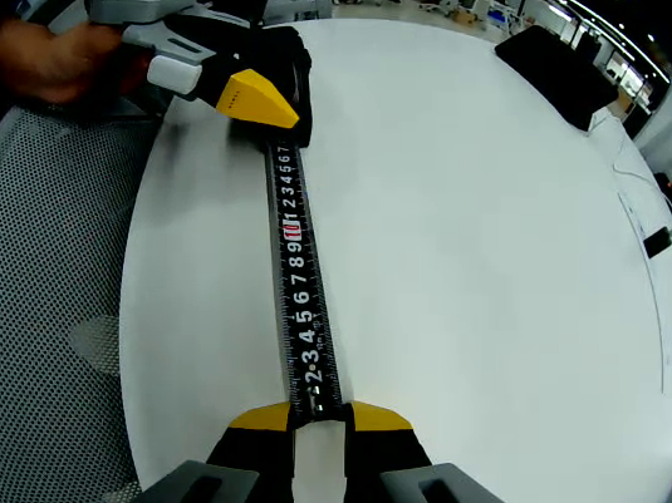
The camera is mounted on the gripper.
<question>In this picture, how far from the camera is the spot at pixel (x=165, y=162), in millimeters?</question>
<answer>190 mm.</answer>
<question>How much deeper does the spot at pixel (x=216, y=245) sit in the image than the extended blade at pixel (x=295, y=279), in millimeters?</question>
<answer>30 mm.</answer>
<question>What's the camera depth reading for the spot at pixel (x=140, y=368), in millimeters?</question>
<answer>122 mm.</answer>
